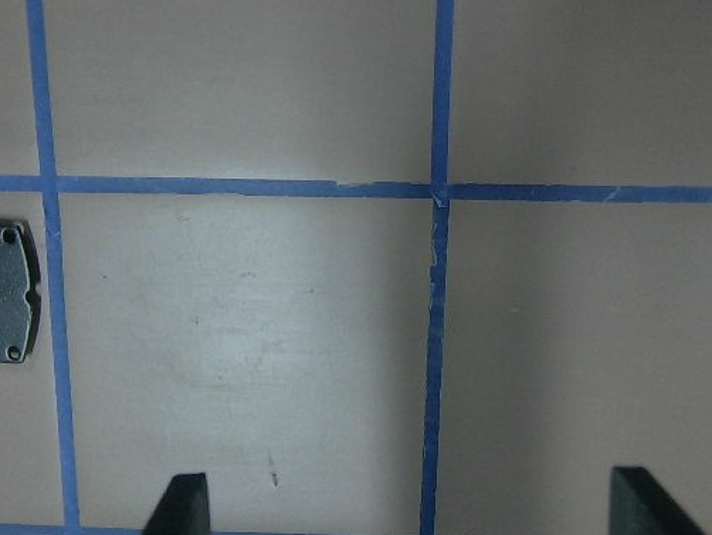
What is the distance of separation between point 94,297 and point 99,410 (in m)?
0.077

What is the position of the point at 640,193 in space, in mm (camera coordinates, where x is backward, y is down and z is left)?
(-395, -44, -171)

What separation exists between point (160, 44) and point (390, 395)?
25.7 cm

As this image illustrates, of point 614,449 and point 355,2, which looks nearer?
point 355,2

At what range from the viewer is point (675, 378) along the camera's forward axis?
0.420m

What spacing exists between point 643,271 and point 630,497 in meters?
0.299

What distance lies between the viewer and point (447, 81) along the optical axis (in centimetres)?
38.3

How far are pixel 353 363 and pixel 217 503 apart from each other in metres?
0.135

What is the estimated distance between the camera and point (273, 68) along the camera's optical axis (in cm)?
38.4

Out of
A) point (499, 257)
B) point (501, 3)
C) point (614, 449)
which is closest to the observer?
point (501, 3)

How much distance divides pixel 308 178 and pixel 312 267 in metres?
0.055

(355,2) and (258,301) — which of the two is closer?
(355,2)

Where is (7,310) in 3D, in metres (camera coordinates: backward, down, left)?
(-0.409, 0.026, 0.216)

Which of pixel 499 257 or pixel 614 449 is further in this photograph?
pixel 614 449

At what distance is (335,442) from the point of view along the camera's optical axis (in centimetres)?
43.4

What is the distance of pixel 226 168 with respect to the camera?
0.397 metres

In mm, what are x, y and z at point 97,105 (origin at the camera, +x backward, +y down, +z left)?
(-390, -97, 155)

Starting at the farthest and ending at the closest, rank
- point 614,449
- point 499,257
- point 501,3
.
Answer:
point 614,449 > point 499,257 > point 501,3

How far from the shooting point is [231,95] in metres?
0.387

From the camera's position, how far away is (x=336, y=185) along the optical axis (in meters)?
0.398

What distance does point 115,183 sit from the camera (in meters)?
0.400

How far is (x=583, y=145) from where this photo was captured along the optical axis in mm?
390

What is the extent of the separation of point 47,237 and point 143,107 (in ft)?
0.337
